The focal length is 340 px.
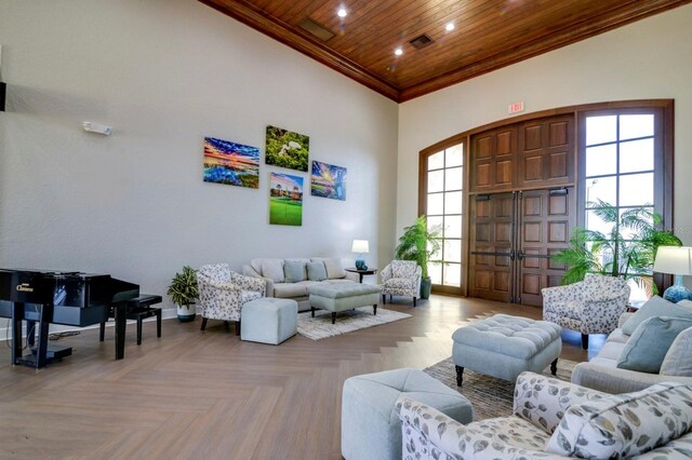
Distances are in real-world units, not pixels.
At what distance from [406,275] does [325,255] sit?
166 centimetres

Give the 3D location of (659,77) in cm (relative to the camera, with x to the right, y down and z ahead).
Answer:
(478, -233, 512)

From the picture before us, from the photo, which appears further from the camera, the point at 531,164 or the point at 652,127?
the point at 531,164

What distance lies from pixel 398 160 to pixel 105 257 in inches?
259

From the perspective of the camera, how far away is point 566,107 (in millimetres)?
5953

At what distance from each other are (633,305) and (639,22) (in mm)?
4403

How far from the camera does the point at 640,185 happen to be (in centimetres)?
527

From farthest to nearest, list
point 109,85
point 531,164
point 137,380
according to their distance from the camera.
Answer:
point 531,164 > point 109,85 > point 137,380

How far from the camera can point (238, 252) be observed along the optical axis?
5.57 meters

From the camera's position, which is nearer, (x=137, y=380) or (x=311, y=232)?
(x=137, y=380)

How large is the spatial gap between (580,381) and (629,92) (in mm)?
5663

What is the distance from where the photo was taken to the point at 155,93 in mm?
4688

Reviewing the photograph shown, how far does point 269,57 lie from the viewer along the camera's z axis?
5.95 m

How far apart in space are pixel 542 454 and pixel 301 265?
527 cm

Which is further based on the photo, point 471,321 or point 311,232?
point 311,232

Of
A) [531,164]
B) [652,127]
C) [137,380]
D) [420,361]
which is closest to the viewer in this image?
[137,380]

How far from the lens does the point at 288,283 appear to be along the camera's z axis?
5.60 m

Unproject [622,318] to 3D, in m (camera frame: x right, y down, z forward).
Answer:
(2.73, 0.87, 3.31)

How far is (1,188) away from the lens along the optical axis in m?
3.63

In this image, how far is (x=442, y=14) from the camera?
541 centimetres

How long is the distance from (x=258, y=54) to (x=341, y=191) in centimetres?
297

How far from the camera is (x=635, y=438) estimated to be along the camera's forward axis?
803 millimetres

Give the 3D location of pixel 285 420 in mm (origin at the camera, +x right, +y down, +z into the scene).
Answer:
(-391, 1243, 2184)
